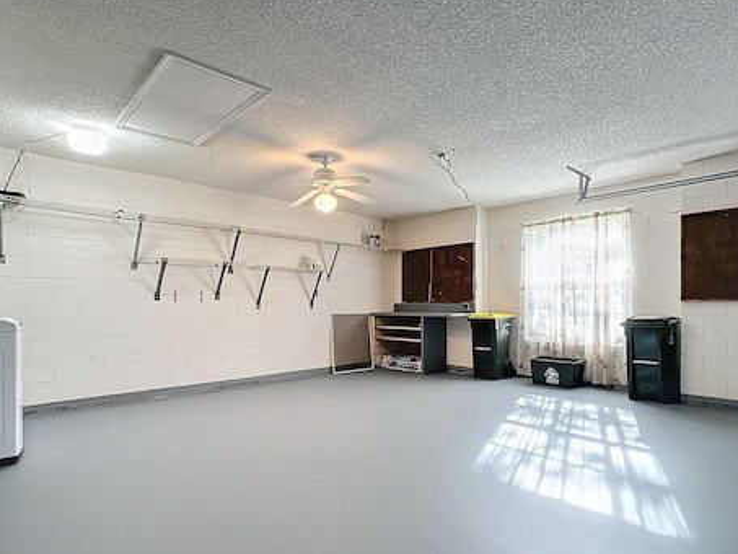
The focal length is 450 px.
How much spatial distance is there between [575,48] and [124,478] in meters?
3.76

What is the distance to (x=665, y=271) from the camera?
481 centimetres

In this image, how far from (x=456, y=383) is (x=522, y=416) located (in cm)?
189

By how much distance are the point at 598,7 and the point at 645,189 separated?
3.20 metres

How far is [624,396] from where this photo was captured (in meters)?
4.76

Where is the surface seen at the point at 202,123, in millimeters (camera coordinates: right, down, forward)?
(-1274, -1192, 3762)

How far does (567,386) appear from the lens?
17.6ft

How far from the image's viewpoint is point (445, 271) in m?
7.18

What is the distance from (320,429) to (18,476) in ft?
6.44

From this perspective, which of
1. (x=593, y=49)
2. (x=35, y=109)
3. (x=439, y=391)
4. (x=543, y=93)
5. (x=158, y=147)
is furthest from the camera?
(x=439, y=391)

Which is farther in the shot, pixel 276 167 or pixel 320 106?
pixel 276 167

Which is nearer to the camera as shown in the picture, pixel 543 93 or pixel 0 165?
pixel 543 93

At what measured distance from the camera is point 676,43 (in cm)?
247

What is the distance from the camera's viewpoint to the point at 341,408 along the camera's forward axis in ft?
15.2

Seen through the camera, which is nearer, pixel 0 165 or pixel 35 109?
pixel 35 109

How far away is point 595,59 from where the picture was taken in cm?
270

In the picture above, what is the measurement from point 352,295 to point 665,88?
17.5 ft

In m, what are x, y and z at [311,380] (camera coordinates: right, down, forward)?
(-0.78, 1.50, 6.47)

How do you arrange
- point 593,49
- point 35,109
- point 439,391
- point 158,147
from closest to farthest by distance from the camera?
point 593,49
point 35,109
point 158,147
point 439,391

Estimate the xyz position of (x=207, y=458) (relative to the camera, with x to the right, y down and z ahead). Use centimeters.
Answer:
(-110, 127, 318)

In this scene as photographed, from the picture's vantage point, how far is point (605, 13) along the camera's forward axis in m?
2.27

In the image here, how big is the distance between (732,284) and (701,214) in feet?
2.65

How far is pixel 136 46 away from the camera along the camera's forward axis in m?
2.82
